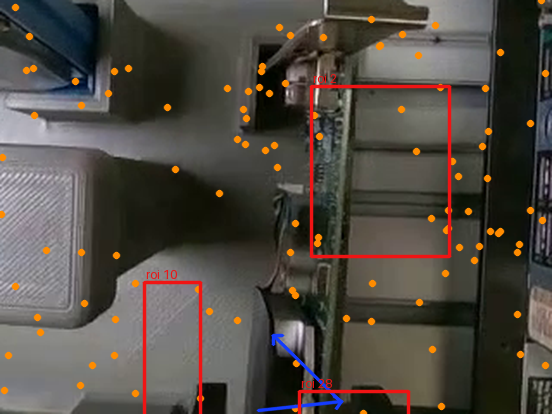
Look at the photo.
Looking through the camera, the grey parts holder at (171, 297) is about 9.7 inches away.
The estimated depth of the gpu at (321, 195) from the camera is 7.1 inches.
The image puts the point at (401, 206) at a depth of 9.9 inches.
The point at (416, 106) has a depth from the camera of 9.9 inches.
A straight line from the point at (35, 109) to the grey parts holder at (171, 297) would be 3.2 inches long.
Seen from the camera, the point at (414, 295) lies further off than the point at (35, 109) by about 1.7 inches.
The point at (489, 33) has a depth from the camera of 9.8 inches.
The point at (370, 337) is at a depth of 10.0 inches.
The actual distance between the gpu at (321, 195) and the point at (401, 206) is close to 3.1 inches.
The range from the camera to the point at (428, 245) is 9.9 inches.
